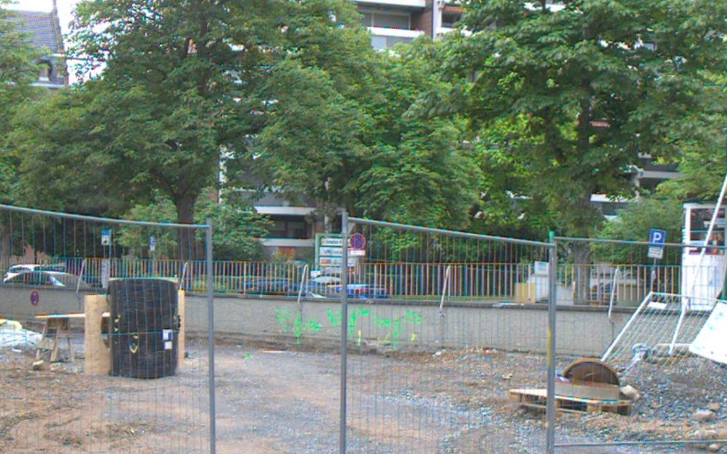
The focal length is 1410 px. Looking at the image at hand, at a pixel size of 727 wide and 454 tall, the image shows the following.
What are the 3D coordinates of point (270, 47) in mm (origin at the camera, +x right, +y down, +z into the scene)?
(-2581, -4709, 38994)

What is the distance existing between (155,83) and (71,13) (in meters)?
3.39

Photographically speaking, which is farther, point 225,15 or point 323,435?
point 225,15

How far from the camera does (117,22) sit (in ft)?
123

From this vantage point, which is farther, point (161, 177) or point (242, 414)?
point (161, 177)

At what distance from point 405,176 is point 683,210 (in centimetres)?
1129

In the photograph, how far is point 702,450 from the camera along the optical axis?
14317mm

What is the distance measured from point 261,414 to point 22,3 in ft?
112

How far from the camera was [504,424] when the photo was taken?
53.2 ft

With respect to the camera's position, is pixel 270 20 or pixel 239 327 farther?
pixel 270 20

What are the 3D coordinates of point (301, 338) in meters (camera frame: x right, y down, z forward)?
(-1.39, 2.40, 31.68)

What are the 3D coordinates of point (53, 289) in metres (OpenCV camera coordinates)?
(-8.40, 1.60, 37.71)

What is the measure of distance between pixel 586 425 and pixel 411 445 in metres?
2.41

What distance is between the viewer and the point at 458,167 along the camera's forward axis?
56932mm

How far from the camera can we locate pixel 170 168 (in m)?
41.3

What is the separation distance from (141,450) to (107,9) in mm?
27668

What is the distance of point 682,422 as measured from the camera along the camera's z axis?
16.0 metres

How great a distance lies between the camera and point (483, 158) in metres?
66.5

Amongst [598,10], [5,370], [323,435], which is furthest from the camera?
[598,10]

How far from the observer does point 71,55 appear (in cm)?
4137

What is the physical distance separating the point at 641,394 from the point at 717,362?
230 inches

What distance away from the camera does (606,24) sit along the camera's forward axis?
3041cm

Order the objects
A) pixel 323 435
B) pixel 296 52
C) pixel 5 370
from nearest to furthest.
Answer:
1. pixel 323 435
2. pixel 5 370
3. pixel 296 52
